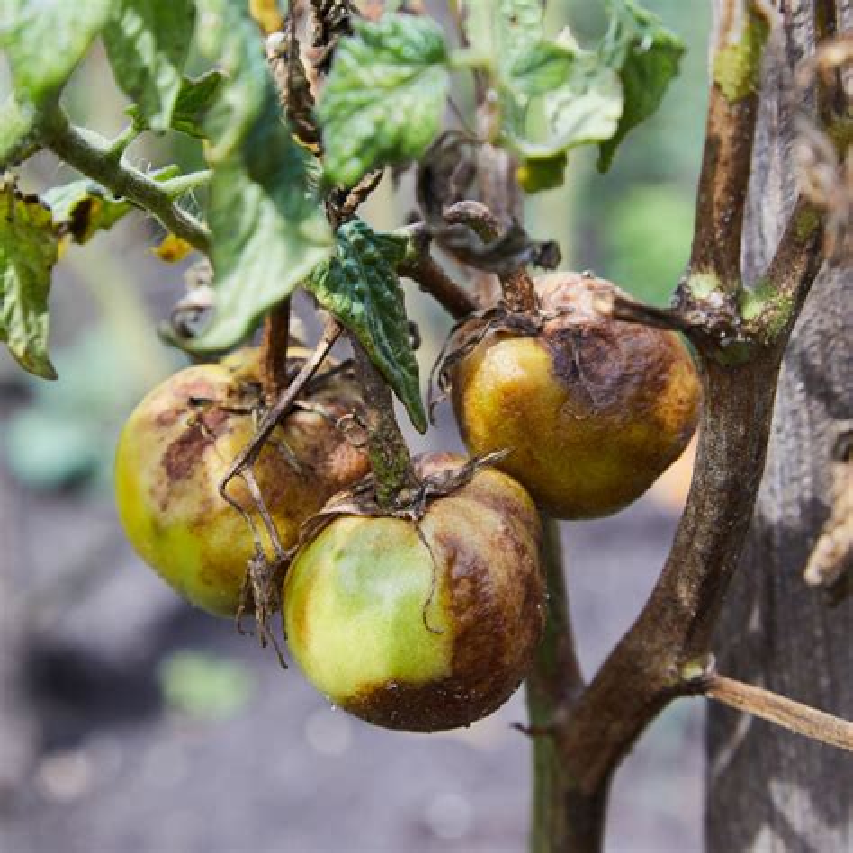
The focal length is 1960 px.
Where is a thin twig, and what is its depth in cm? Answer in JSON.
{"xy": [281, 405], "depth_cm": 42.4}
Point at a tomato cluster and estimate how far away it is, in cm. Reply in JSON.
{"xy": [439, 555], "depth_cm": 41.5}
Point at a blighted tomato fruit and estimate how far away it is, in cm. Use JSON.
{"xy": [423, 607], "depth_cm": 41.0}
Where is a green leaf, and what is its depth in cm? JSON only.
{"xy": [373, 306], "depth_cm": 40.8}
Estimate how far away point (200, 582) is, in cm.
45.2
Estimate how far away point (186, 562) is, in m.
0.450
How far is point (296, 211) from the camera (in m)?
0.350
